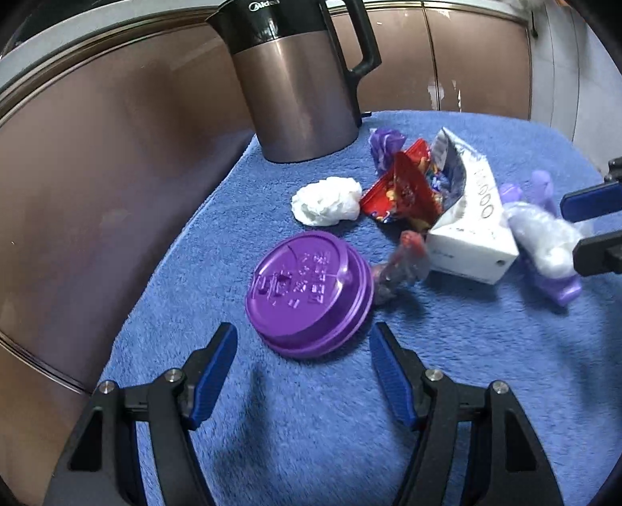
Question: Is it the purple cup lid located at (308, 293) or the bronze kettle located at (303, 79) that's closer to the camera?
Answer: The purple cup lid.

Question: Give me the depth of pixel (172, 223).
Answer: 29.1 cm.

Question: How far from the camera would you say the red snack packet located at (403, 191) is?
Answer: 14.5 cm.

